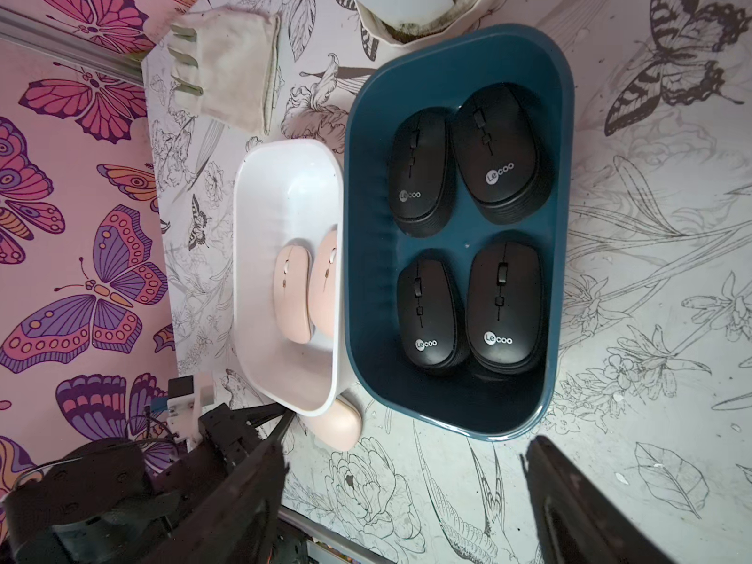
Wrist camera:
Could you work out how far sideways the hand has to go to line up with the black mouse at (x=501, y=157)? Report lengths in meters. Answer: Should be 0.067m to the right.
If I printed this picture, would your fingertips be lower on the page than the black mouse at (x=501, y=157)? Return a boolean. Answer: True.
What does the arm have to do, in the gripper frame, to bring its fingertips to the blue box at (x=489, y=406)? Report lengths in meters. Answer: Move the gripper 0.062m to the right, 0.098m down and 0.109m forward.
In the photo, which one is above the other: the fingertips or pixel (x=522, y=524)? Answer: In the photo, the fingertips are above pixel (x=522, y=524).
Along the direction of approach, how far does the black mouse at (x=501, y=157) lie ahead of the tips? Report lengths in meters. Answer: Approximately 0.173m.
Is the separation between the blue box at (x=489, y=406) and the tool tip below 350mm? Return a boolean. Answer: true
